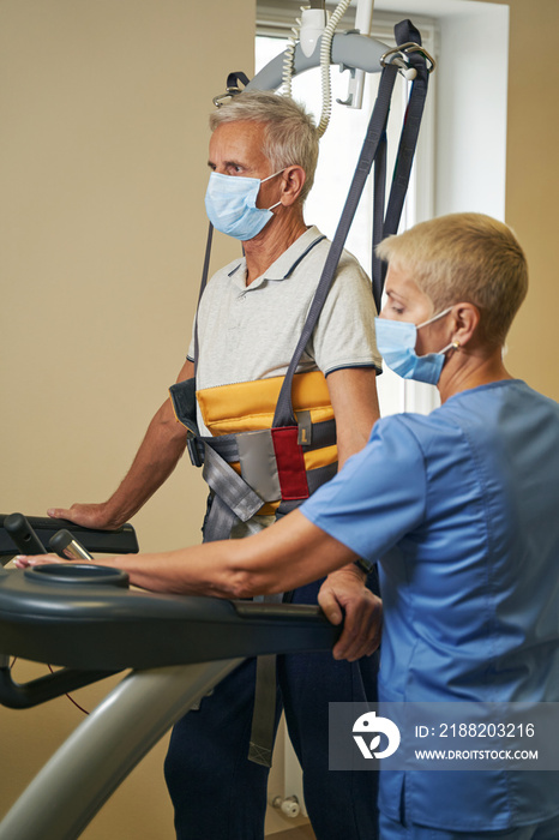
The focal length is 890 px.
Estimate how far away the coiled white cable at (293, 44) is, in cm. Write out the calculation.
Endpoints: (300, 7), (283, 95)
True size ~ 17.9 cm
Apparent size = sqrt((300 - 283)**2 + (95 - 7)**2) = 90 px
Depth = focal length * true size / apparent size = 890 * 17.9 / 90 = 177.0 cm
